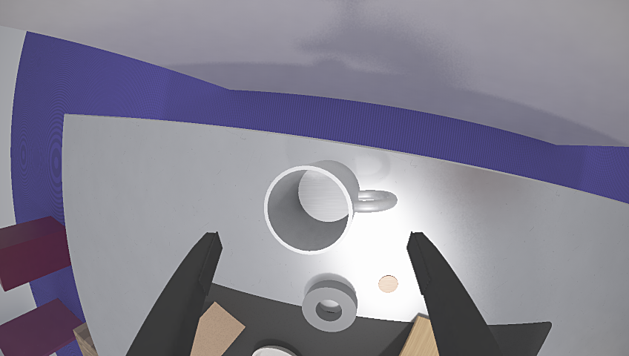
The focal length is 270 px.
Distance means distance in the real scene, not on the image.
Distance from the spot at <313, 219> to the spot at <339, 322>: 131 millimeters
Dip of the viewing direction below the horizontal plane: 76 degrees
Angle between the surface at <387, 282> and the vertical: 90 degrees
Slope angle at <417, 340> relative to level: 27 degrees
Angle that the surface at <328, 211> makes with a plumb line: 90 degrees
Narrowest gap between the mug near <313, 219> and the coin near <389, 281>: 83 millimeters
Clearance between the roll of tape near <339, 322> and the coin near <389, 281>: 30 millimeters
